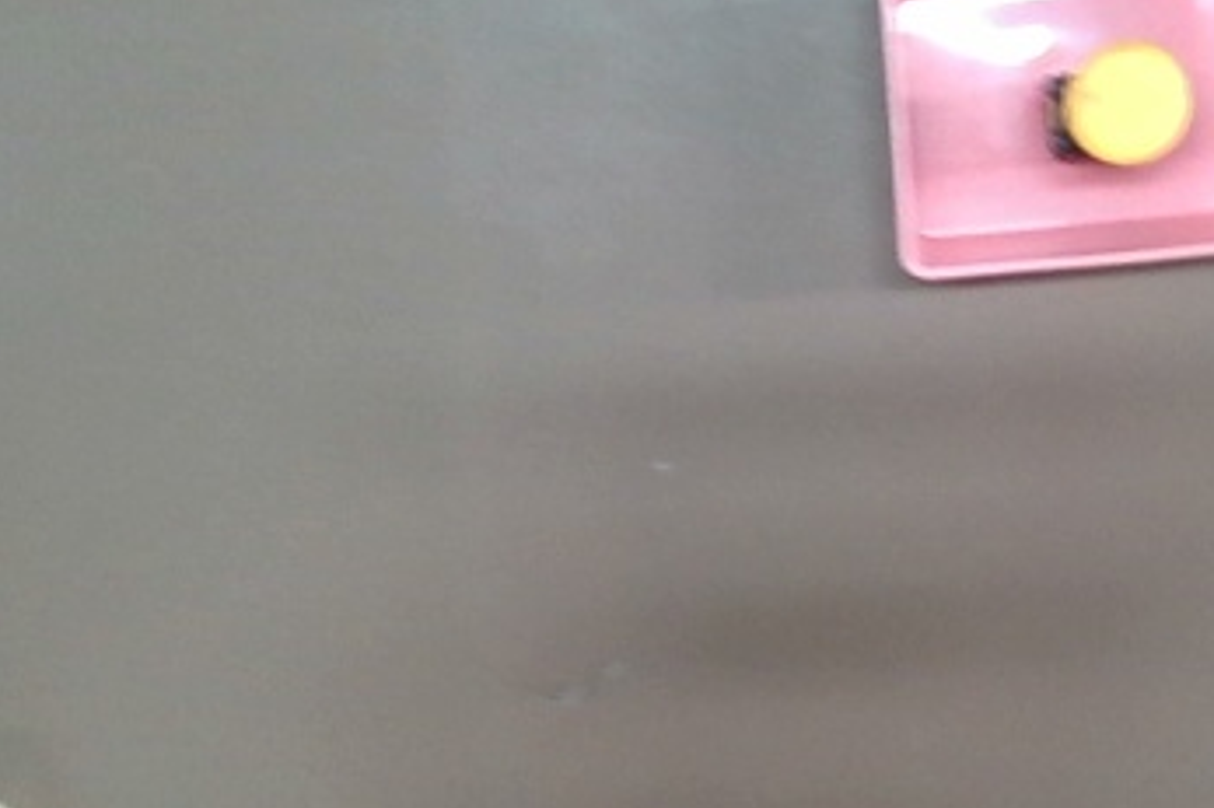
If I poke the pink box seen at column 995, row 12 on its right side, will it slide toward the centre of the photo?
yes

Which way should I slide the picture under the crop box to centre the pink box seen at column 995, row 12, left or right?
left

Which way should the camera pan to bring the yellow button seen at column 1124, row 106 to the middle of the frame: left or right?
right

